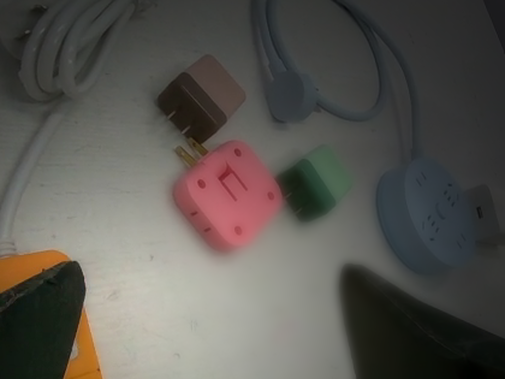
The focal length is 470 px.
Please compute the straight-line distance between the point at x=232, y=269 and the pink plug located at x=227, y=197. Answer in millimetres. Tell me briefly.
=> I get 46 millimetres.
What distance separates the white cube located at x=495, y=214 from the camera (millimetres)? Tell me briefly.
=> 474 millimetres from the camera.
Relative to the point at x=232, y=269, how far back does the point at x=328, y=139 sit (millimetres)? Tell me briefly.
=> Roughly 109 millimetres farther from the camera.
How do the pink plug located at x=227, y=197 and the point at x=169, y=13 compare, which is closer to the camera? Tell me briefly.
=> I'd say the pink plug located at x=227, y=197.
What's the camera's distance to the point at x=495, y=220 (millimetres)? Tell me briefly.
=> About 472 millimetres.
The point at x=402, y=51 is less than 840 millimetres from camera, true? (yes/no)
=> yes
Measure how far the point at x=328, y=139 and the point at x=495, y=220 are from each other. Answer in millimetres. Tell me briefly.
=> About 202 millimetres.
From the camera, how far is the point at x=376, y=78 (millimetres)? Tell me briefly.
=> I'd say 489 millimetres.
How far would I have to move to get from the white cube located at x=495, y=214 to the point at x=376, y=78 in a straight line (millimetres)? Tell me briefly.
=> Somewhere around 177 millimetres.
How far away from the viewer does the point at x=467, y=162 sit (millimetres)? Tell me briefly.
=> Close to 545 millimetres.
